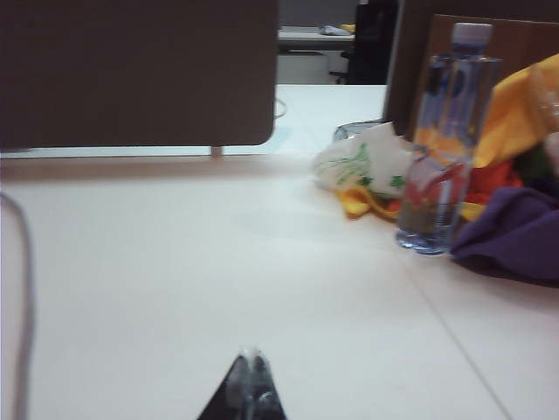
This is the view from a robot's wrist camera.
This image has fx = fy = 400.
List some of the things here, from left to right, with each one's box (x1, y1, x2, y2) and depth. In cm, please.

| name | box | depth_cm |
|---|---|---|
| dark desk divider panel | [0, 0, 277, 150] | 61.1 |
| white desk | [3, 144, 559, 420] | 40.2 |
| white desk | [278, 26, 355, 50] | 343.6 |
| white plastic bag | [312, 122, 411, 199] | 50.7 |
| yellow cloth | [335, 186, 485, 221] | 54.2 |
| black office chair | [341, 0, 398, 85] | 307.5 |
| red cloth | [387, 200, 401, 212] | 51.2 |
| clear plastic water bottle | [397, 23, 500, 255] | 37.8 |
| brown cardboard box | [406, 15, 559, 140] | 50.4 |
| purple cloth | [451, 187, 559, 281] | 38.2 |
| red cloth | [465, 160, 522, 205] | 48.4 |
| yellow cloth | [474, 54, 559, 167] | 45.7 |

